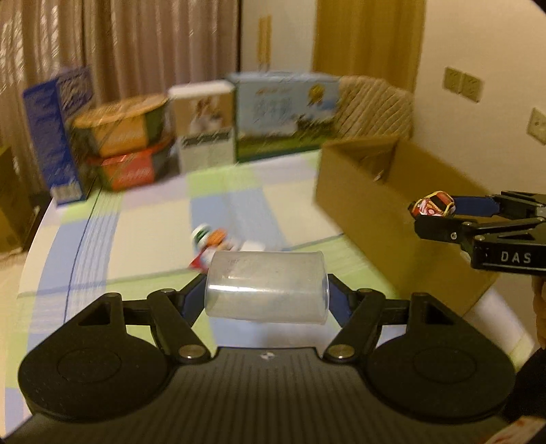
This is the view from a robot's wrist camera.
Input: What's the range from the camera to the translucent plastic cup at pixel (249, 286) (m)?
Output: about 0.133 metres
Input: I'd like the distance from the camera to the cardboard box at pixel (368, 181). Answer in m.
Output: about 0.319 metres
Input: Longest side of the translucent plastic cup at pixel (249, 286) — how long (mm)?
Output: about 65 millimetres
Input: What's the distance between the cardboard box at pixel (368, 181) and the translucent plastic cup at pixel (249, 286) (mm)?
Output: about 250 millimetres
